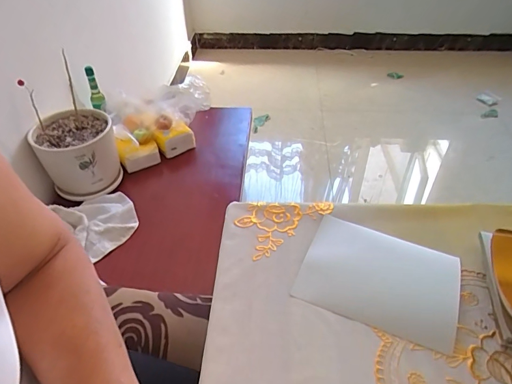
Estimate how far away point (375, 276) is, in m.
0.431
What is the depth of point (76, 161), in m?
0.798
